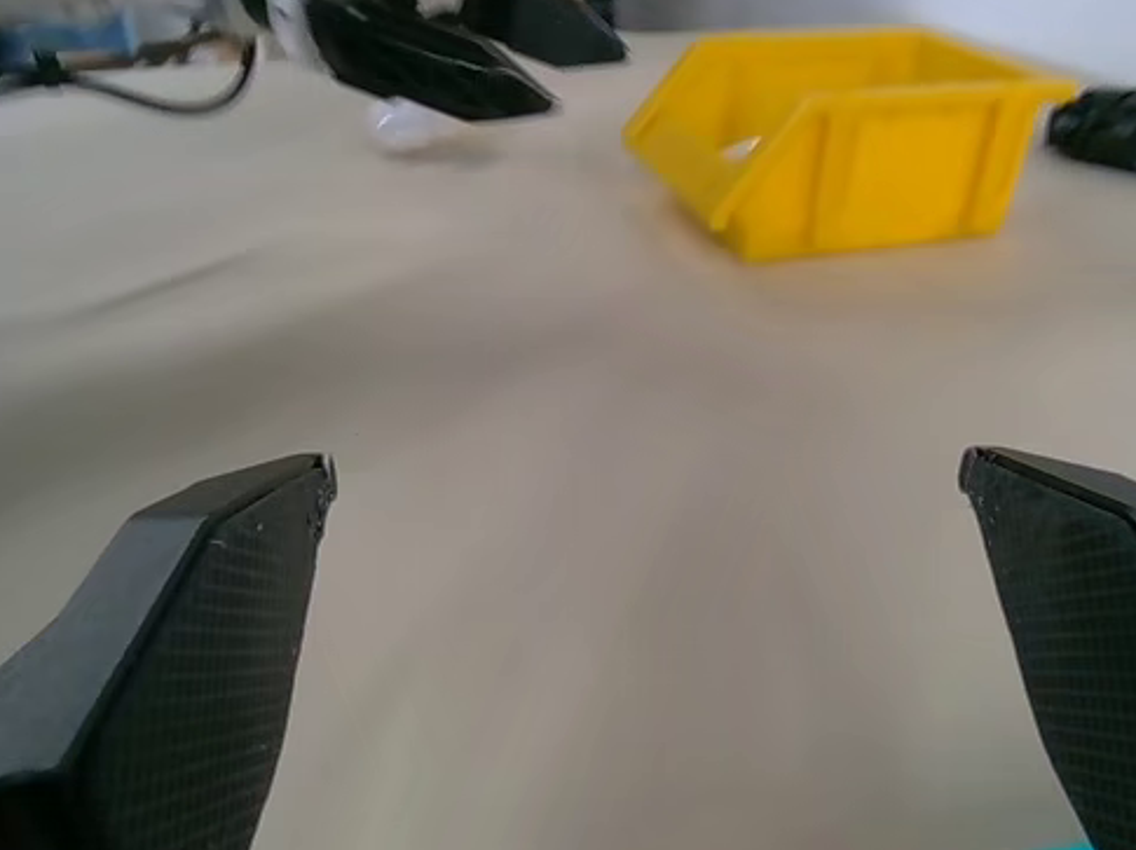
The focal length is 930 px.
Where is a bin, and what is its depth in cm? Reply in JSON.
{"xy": [811, 144], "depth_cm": 41.0}
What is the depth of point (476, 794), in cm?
19.9
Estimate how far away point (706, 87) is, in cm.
49.6
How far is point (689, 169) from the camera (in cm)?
44.6
